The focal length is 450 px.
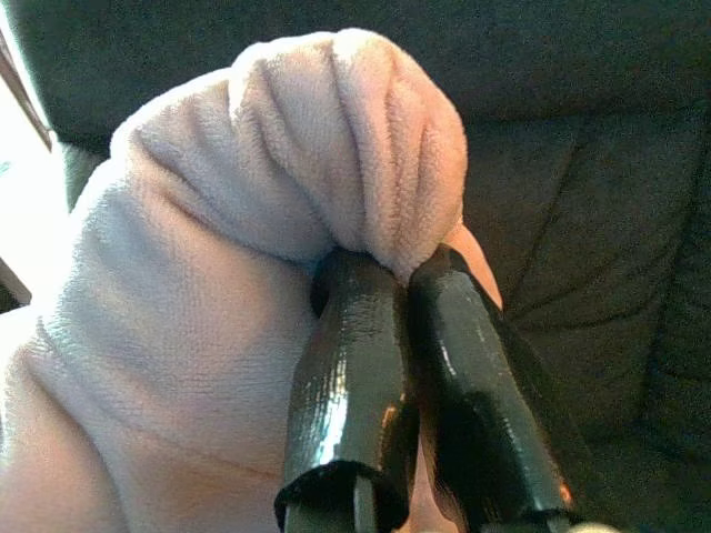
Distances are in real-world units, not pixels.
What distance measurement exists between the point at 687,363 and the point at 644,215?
0.466ft

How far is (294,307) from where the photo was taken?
94 mm

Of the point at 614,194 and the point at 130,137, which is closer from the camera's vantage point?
the point at 130,137

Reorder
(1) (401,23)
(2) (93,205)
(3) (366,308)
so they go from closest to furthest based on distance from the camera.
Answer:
(3) (366,308), (2) (93,205), (1) (401,23)

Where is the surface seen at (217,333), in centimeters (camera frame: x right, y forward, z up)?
(-2.7, 8.8, -1.4)

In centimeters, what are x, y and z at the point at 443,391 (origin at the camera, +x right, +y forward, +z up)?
(1.2, 6.0, -1.8)

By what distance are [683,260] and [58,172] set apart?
2.079ft

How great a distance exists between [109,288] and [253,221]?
32 mm

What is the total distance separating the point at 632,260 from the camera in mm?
365

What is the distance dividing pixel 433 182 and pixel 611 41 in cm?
31.0

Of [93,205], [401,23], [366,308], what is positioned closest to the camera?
[366,308]

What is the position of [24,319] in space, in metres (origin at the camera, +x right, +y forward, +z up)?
(-0.072, 0.096, -0.013)

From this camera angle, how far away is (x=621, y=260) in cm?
36.6

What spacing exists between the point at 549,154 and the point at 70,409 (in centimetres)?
36.5

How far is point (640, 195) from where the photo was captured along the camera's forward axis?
354mm

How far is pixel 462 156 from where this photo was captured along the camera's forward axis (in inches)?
3.23

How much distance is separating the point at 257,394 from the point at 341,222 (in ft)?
0.125

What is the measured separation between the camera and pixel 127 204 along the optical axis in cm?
8.7

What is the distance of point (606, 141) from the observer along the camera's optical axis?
13.76 inches

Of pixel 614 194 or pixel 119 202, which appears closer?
pixel 119 202

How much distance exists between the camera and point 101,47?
42.7cm

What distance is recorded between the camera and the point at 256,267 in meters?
0.092

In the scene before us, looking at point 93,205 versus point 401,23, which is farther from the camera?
point 401,23
